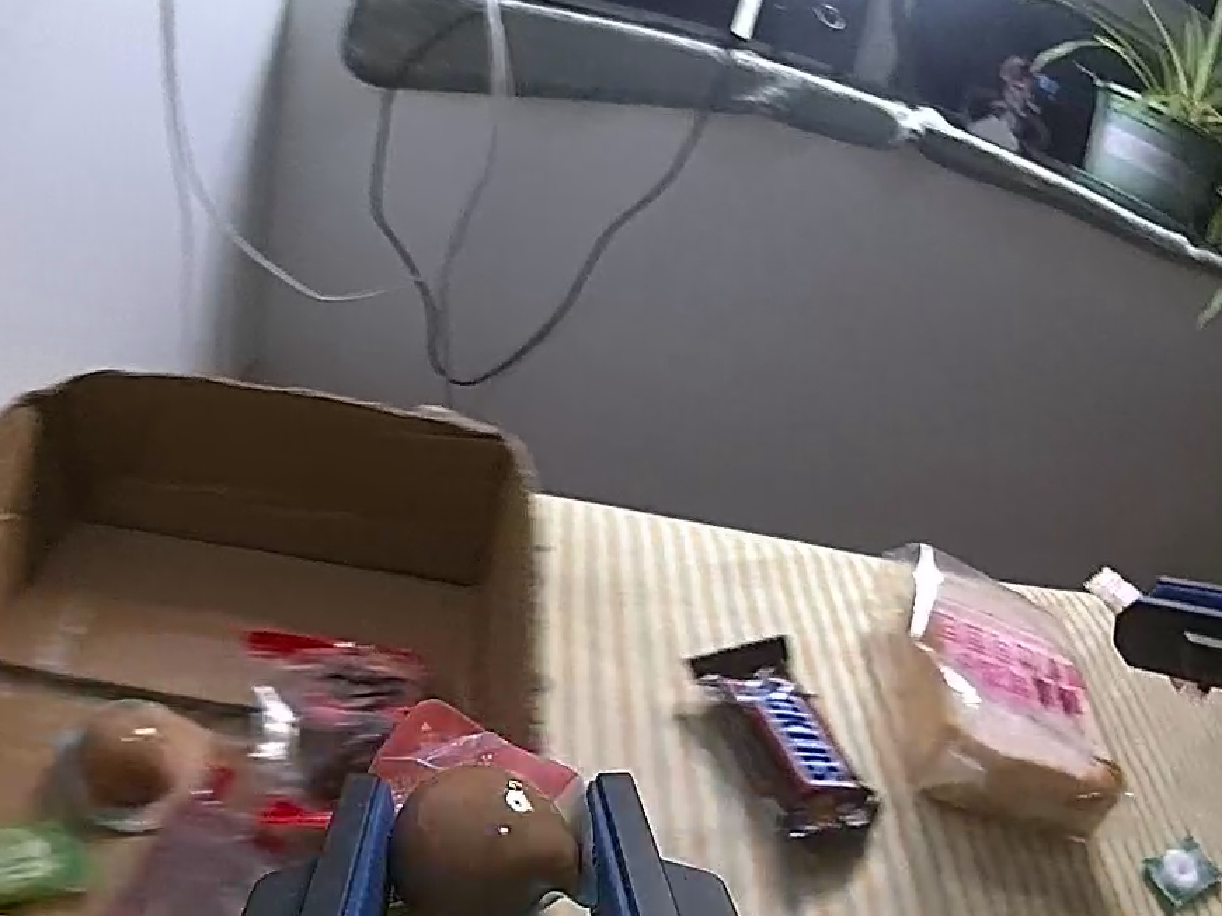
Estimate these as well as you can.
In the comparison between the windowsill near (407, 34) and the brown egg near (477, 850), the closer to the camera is the brown egg.
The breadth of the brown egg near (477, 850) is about 2.3 cm.
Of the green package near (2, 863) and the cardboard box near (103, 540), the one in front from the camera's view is the green package.
